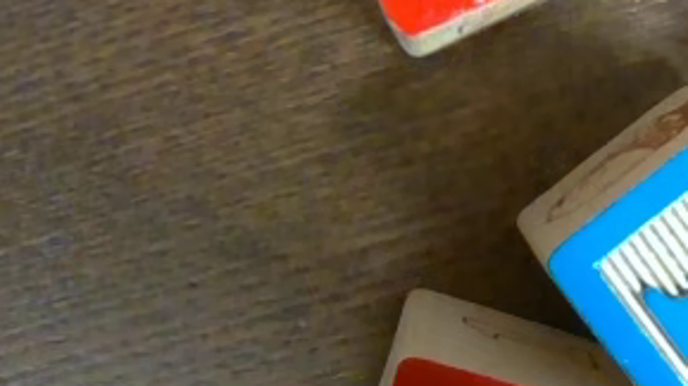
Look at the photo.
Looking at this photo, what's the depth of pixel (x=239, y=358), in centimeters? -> About 11.4 cm.
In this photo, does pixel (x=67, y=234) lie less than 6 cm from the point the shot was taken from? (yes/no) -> No.
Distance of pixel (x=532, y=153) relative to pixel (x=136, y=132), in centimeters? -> About 5.4 cm.
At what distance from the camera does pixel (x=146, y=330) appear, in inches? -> About 4.5 in.
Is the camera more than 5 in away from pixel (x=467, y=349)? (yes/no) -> No.
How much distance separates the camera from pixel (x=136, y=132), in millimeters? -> About 112 mm.
